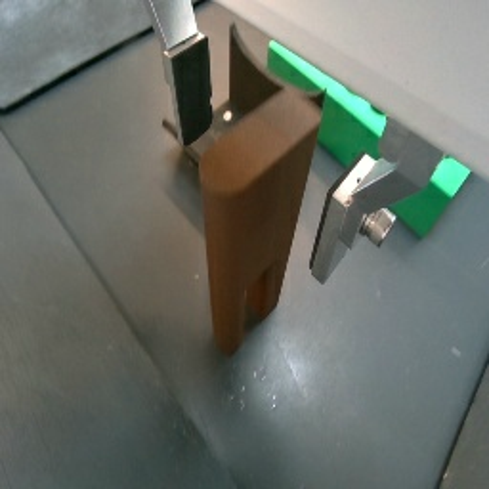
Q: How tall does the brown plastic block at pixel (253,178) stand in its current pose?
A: 15.1 centimetres
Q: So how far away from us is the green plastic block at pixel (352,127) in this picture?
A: 30.5 centimetres
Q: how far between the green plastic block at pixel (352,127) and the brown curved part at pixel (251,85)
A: 11.5 centimetres
